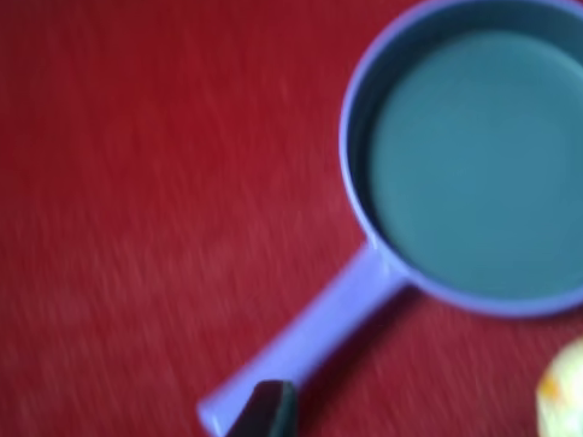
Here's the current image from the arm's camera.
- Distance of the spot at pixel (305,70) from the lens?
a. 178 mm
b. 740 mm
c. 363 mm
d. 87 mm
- c
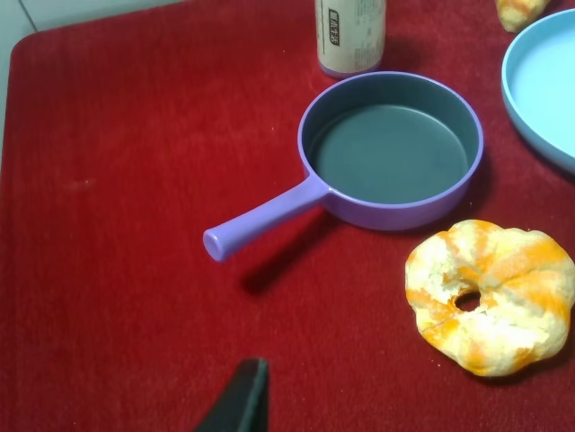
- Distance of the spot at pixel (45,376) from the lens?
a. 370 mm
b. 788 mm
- a
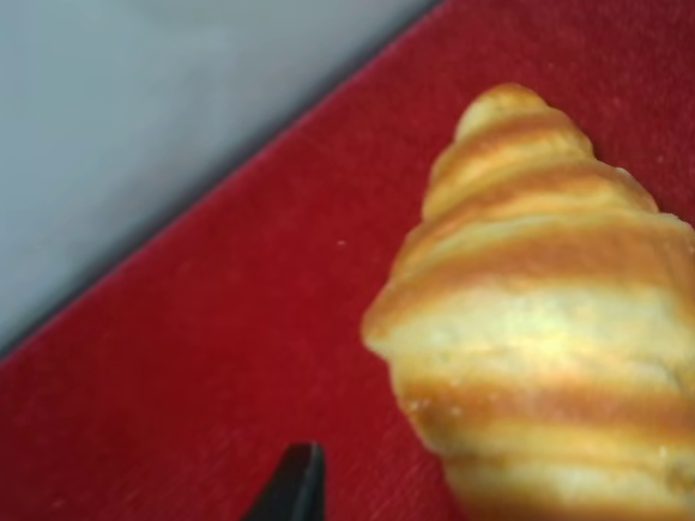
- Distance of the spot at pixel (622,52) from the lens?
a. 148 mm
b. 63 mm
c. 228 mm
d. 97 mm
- c
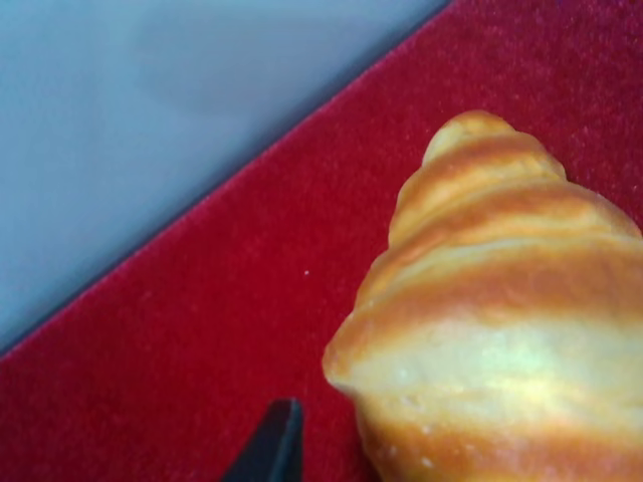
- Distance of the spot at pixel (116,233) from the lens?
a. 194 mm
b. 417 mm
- a
